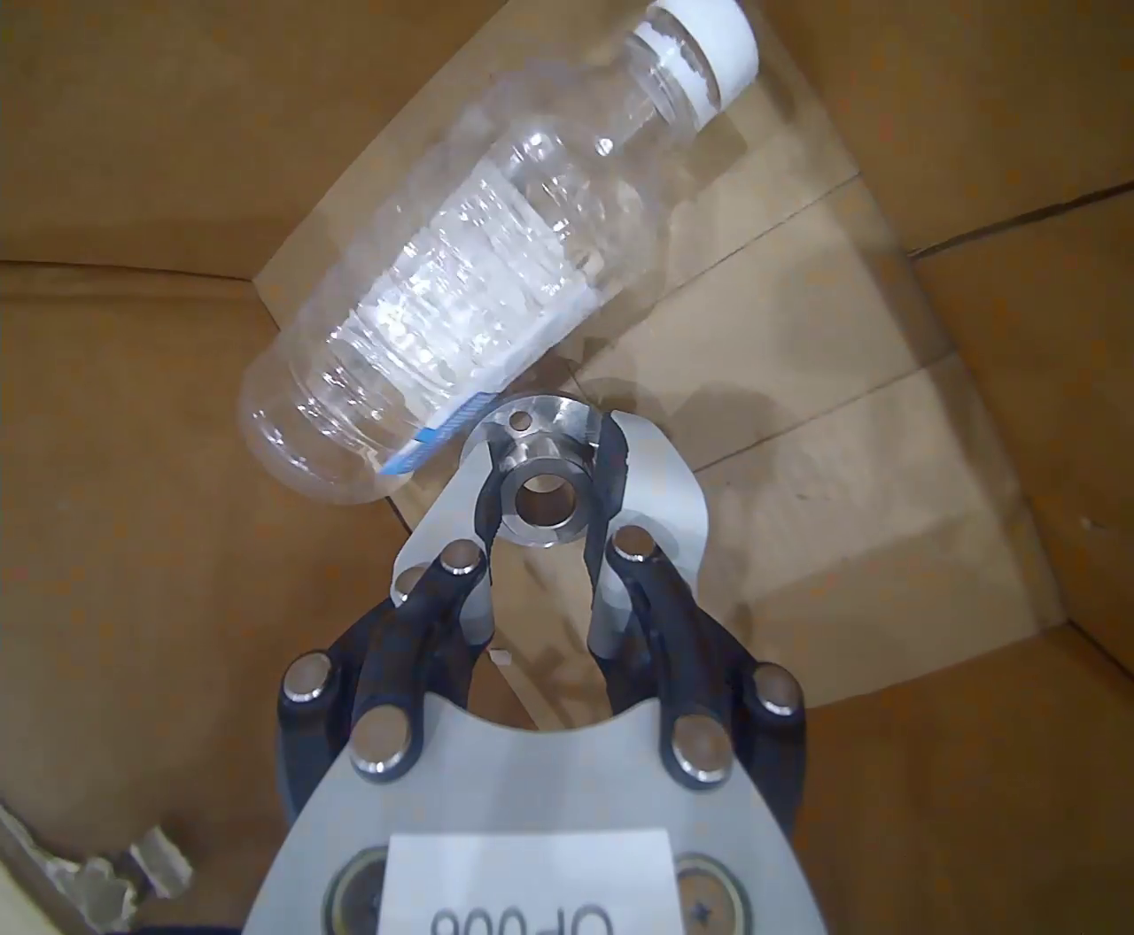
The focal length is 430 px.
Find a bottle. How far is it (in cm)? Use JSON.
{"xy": [533, 212], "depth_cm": 10.4}
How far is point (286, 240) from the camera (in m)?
0.185
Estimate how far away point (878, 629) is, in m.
0.148
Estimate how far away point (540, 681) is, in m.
0.205
